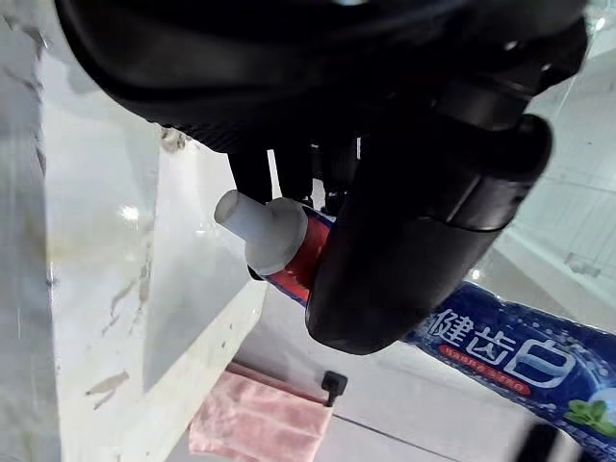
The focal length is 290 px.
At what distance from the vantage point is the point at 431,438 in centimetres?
75.9

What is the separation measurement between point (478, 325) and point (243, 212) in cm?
8.6

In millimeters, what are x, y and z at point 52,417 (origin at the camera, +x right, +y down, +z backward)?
(-185, 119, -194)

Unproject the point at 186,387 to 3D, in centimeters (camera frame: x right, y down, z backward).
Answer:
(-20.2, 21.3, -42.9)

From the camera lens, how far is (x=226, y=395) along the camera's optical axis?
756 millimetres

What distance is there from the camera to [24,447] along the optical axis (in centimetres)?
19.8

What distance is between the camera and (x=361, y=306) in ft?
0.213

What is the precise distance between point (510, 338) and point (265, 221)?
3.41 inches

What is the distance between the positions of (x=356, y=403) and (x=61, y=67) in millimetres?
839

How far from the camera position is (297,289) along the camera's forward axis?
0.102 metres

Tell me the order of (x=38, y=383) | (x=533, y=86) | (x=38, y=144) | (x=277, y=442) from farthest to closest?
1. (x=277, y=442)
2. (x=38, y=383)
3. (x=38, y=144)
4. (x=533, y=86)

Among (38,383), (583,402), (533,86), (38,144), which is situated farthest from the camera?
(38,383)

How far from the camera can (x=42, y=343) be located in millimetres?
173

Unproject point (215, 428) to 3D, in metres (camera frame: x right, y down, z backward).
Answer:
(-0.294, 0.508, -0.794)

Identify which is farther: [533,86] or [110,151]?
[110,151]

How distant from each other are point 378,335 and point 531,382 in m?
0.056

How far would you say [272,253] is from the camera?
0.329 ft

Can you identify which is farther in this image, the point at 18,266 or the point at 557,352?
the point at 18,266

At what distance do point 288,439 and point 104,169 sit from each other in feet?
2.670

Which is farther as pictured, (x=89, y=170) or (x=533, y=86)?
(x=89, y=170)

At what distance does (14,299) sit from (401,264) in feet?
0.725

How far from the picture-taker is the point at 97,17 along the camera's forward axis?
42 millimetres

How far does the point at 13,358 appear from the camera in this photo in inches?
6.94
